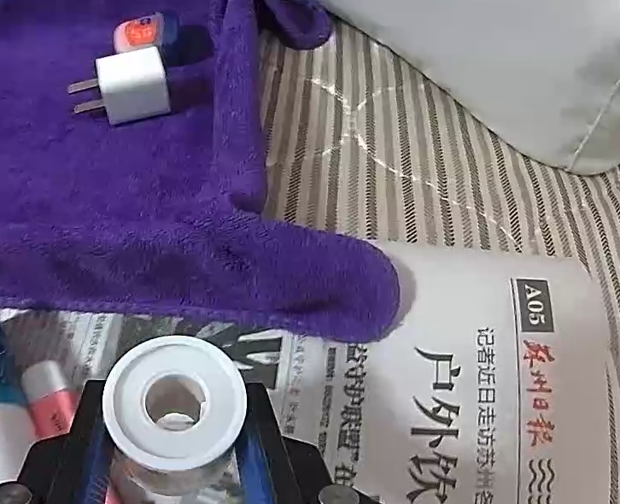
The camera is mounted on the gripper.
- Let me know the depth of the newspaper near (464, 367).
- 0.164 m
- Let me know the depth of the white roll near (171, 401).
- 0.103 m
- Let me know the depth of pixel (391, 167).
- 0.226 m
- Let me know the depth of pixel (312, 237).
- 0.153 m
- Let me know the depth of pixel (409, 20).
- 0.237 m
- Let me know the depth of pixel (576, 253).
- 0.205 m
